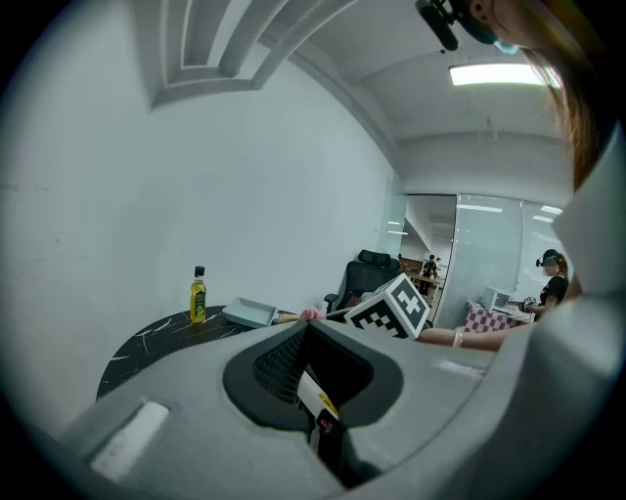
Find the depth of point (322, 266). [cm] 131.1 cm
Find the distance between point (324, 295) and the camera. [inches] 55.1 in
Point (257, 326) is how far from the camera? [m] 0.510 m
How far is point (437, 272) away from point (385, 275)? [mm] 4122 mm
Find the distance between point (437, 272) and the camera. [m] 3.865 m
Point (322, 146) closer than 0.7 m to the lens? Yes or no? No
